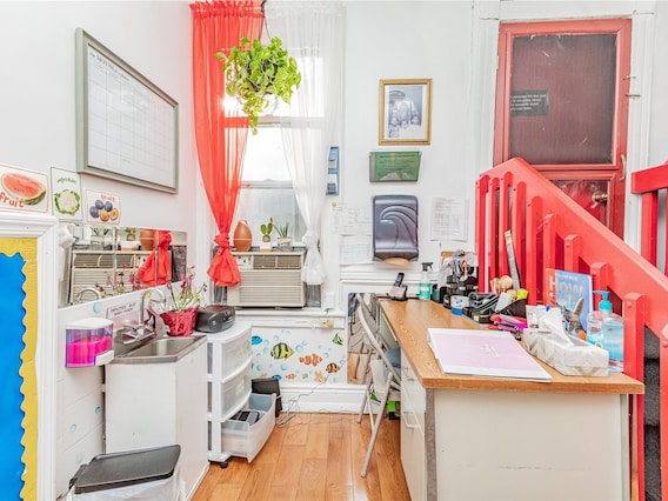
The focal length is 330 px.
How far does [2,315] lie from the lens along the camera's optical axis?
3.44 ft

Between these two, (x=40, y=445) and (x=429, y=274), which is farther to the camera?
(x=429, y=274)

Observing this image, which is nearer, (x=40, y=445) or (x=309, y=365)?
(x=40, y=445)

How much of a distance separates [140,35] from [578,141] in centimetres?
274

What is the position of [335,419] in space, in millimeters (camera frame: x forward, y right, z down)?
(2267, 13, 1166)

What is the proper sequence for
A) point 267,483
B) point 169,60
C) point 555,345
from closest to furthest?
point 555,345
point 267,483
point 169,60

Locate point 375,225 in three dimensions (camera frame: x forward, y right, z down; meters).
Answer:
(2.25, 0.29, -0.17)

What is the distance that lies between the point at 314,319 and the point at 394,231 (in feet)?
2.78

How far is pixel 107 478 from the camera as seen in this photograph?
1171 millimetres

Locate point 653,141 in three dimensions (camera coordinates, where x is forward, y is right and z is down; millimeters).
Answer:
(2079, 2052, -698)

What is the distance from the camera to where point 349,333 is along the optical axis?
7.84ft

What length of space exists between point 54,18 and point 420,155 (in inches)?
76.1

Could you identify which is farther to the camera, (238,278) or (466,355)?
(238,278)

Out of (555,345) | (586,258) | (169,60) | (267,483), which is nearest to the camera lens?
(555,345)

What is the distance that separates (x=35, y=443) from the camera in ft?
3.76

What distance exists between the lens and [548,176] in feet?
7.22

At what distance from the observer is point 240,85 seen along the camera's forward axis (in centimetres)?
195

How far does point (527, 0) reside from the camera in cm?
216

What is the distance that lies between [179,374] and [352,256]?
1319 mm

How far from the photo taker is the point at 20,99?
115 cm

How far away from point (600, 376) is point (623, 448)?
209 millimetres

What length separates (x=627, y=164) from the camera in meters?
2.11

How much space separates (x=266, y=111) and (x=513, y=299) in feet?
6.28
